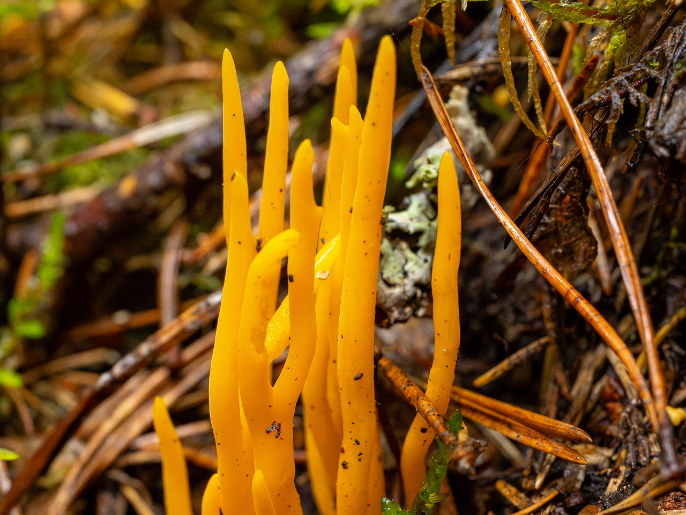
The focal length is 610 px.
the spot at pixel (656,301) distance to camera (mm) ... 97
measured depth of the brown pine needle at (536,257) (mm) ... 79
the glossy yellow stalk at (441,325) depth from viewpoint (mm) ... 79
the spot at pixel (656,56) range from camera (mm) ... 76
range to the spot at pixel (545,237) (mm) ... 90
